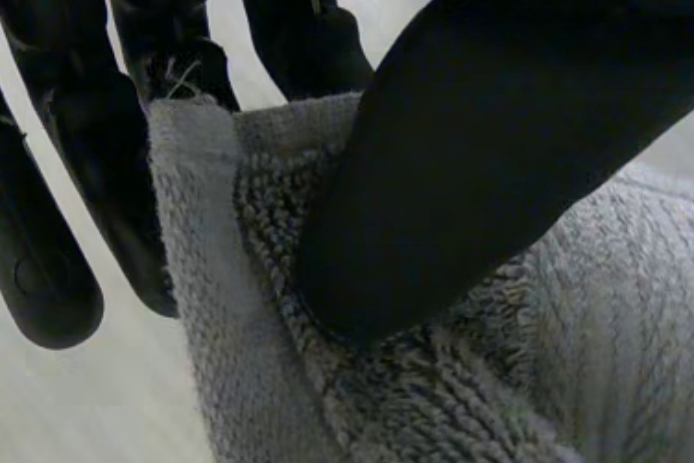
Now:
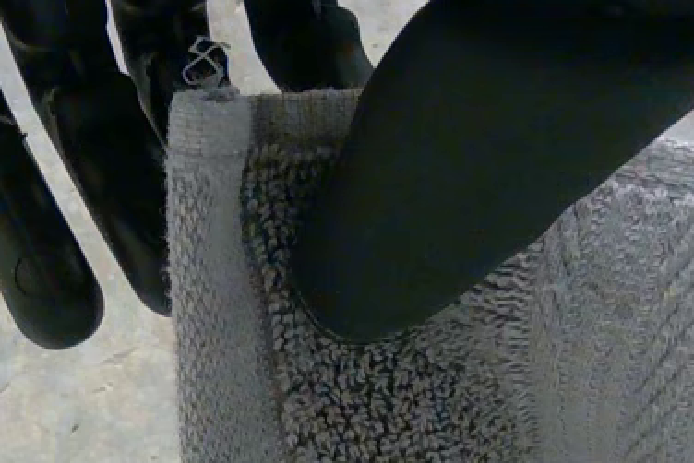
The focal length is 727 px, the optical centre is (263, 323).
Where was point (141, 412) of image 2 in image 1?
out of view
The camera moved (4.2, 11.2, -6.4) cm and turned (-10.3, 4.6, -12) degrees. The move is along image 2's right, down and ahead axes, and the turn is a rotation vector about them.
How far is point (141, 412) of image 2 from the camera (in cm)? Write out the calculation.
Same point in image 1: out of view, so can't triangulate
Estimated depth: about 62.3 cm
